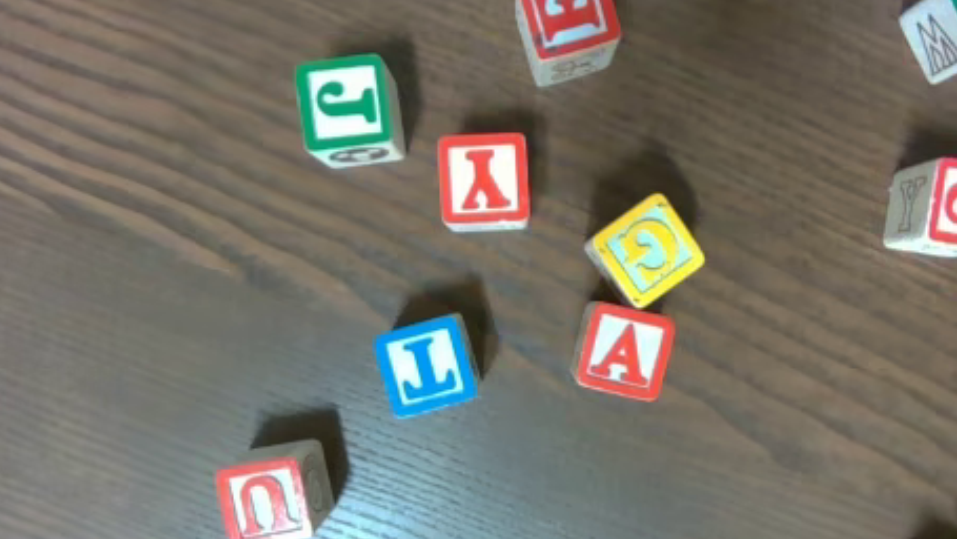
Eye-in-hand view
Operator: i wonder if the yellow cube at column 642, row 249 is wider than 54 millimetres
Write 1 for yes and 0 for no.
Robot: 0
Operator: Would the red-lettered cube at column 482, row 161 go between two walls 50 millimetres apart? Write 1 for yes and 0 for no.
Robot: 1
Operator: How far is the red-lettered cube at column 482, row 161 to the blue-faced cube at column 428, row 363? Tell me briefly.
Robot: I'd say 72 millimetres.
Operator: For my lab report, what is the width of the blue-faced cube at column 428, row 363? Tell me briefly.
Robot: Maybe 32 millimetres.
